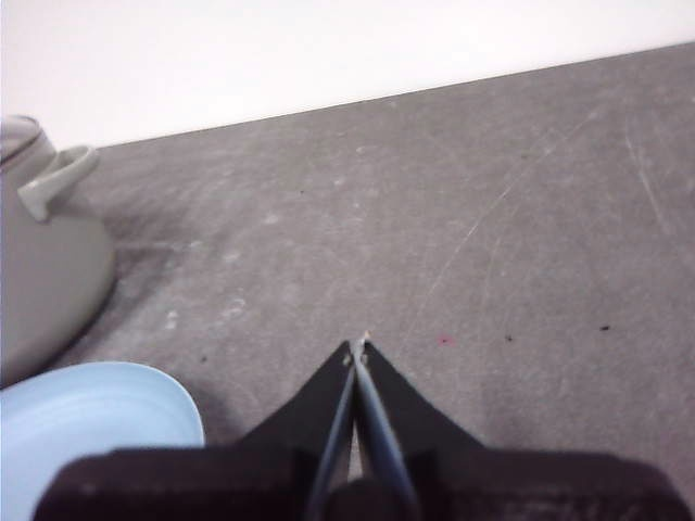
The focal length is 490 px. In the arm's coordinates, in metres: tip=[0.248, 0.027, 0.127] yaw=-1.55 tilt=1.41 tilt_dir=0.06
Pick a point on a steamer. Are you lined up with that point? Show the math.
Steamer: at (43, 272)
Going straight down, the gripper lands: below the image
Gap right in the image ≈ -0.217 m
Gap up in the image ≈ 0.171 m
Image right, in the arm's axes = (cos(yaw), sin(yaw)) = (cos(-1.55), sin(-1.55)) = (0.021, -1.000)
Image up, in the arm's axes = (-sin(yaw), cos(yaw)) = (1.000, 0.021)
Move = gap right · image right + gap up · image up = -0.217 · (0.021, -1.000) + 0.171 · (1.000, 0.021) = (0.166, 0.221) m
Goal = tip + move = (0.248, 0.027) + (0.166, 0.221) = (0.414, 0.248) m
Length of the move = √(0.166² + 0.221²) = 0.276 m
Lined up (within 0.02 m)? 0.276 ≥ 0.02, so no
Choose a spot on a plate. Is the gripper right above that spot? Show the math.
Plate: at (88, 435)
Going straight down, the gripper lands: below the image
Gap right in the image ≈ -0.175 m
Gap up in the image ≈ 0.089 m
Image right, in the arm's axes = (cos(yaw), sin(yaw)) = (cos(-1.55), sin(-1.55)) = (0.021, -1.000)
Image up, in the arm's axes = (-sin(yaw), cos(yaw)) = (1.000, 0.021)
Move = gap right · image right + gap up · image up = -0.175 · (0.021, -1.000) + 0.089 · (1.000, 0.021) = (0.085, 0.177) m
Goal = tip + move = (0.248, 0.027) + (0.085, 0.177) = (0.333, 0.204) m
Length of the move = √(0.085² + 0.177²) = 0.196 m
Lined up (within 0.02 m)? 0.196 ≥ 0.02, so no
